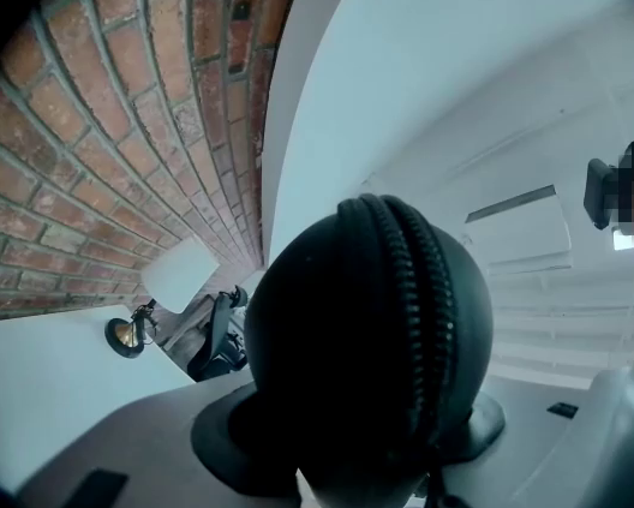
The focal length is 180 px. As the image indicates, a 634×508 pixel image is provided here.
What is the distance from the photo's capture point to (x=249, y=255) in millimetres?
1723

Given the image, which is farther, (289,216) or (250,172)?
(289,216)

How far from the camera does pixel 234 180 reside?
0.614 metres

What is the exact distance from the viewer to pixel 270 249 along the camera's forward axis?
1.479 m

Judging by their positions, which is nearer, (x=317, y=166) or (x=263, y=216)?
(x=317, y=166)

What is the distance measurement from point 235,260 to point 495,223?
2.220 metres

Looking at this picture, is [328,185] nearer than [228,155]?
No

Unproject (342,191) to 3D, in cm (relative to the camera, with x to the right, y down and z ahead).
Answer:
(22.5, -57.4, 161.8)

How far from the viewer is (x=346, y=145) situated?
0.660m

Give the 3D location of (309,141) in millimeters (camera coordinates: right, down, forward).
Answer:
(-28, -302, 456)

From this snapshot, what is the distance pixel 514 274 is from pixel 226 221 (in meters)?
2.361

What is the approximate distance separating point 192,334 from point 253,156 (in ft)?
7.877

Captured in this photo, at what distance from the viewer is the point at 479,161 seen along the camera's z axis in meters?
1.156

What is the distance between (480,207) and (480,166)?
0.444 m

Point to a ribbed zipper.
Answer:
(422, 316)

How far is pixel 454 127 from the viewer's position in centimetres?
115.4

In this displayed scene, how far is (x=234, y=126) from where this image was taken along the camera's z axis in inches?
15.88

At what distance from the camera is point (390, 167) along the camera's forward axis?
1.992 m
